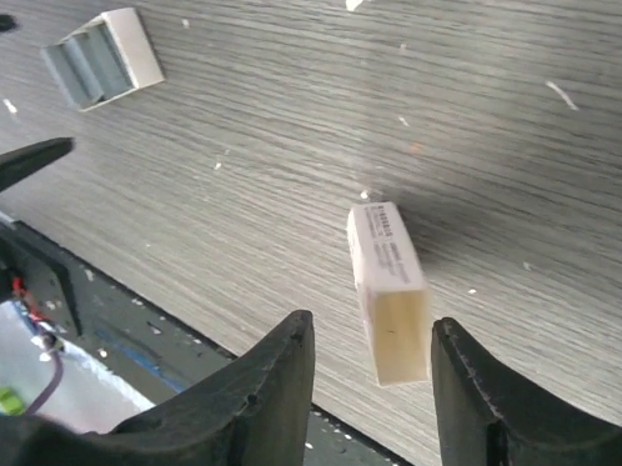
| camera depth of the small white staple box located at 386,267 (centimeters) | 15 |
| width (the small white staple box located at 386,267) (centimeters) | 2 |
